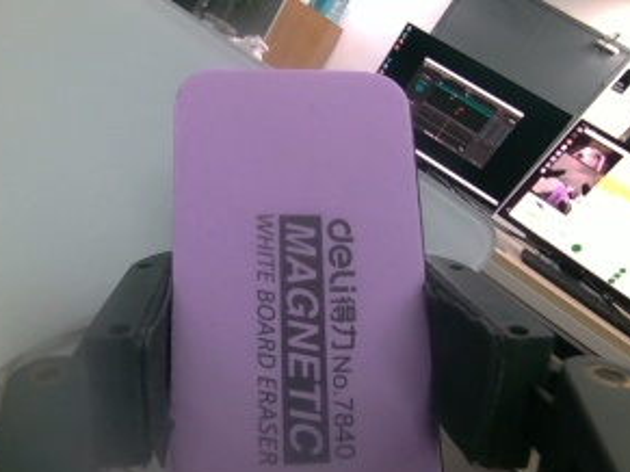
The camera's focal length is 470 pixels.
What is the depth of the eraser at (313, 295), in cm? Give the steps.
Physical size ≈ 4.5 cm
Edges: (174, 295), (421, 295)
Apparent size = 421 − 174 = 247 px
Depth = focal length × physical size ÷ apparent size = 470 × 4.5 ÷ 247 = 8.6 cm
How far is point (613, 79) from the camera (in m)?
3.45
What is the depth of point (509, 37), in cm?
363.6
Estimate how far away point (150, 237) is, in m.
0.14
